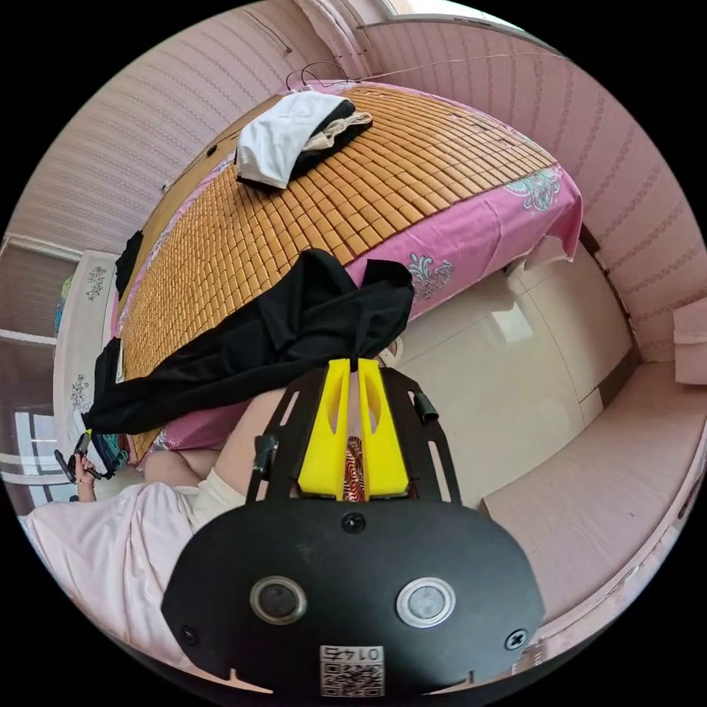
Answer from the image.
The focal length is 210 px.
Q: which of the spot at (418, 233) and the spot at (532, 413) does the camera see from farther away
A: The spot at (532, 413).
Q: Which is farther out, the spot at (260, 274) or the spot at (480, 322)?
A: The spot at (480, 322).
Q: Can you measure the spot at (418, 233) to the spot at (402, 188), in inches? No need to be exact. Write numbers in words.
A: Four inches.
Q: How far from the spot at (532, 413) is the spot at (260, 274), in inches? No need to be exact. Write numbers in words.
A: Thirty-six inches.
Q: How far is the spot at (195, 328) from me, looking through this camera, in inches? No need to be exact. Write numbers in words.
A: Fifteen inches.
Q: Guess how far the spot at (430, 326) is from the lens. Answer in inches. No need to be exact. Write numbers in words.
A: Twenty-eight inches.
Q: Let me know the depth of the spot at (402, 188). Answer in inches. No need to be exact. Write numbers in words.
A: Ten inches.
